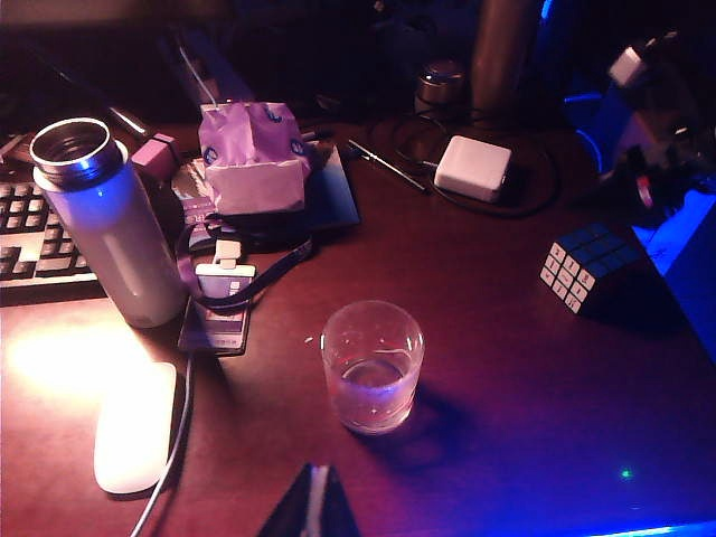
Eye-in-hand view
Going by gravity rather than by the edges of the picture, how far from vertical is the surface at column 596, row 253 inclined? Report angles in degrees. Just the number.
88
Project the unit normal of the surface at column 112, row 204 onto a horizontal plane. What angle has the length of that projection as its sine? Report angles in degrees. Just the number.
90
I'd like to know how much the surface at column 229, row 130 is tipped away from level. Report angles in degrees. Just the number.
22
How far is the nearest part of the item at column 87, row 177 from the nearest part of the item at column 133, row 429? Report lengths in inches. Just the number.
1.7
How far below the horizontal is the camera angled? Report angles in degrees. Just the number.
51
